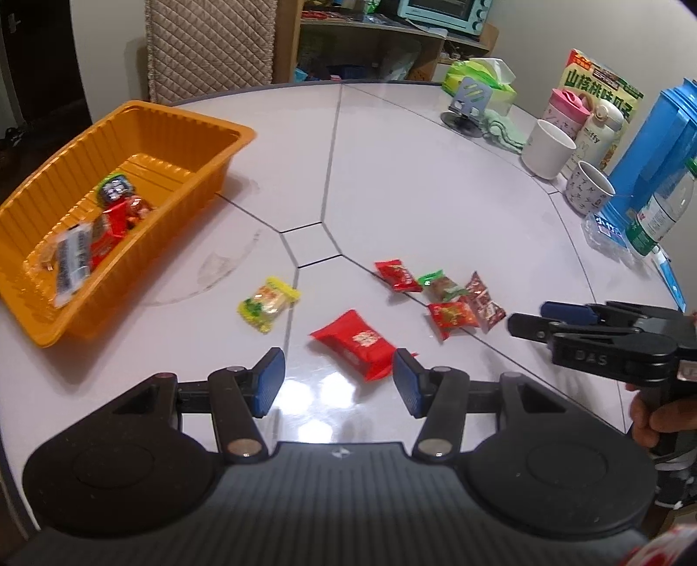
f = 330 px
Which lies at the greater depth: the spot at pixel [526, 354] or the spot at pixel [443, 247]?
The spot at pixel [443, 247], I'd say.
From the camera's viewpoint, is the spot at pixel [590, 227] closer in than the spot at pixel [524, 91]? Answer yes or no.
yes
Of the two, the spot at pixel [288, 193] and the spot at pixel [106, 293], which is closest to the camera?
Pretty sure it's the spot at pixel [106, 293].
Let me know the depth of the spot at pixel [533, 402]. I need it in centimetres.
Roughly 7.6 centimetres.
